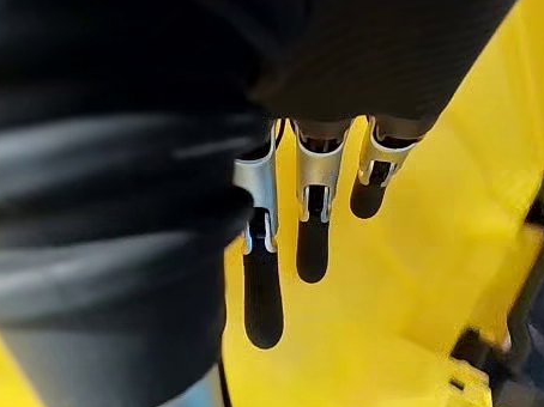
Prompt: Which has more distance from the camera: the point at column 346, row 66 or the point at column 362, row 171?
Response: The point at column 362, row 171

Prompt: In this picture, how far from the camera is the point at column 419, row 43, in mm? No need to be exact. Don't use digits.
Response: Sixty-two millimetres

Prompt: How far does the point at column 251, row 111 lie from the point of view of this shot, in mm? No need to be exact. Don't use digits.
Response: Fifty-six millimetres

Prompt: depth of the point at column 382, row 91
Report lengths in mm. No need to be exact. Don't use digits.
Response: Seventy-four millimetres

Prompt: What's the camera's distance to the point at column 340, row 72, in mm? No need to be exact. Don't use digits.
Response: Sixty-eight millimetres

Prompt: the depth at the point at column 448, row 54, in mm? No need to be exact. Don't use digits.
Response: Sixty-five millimetres

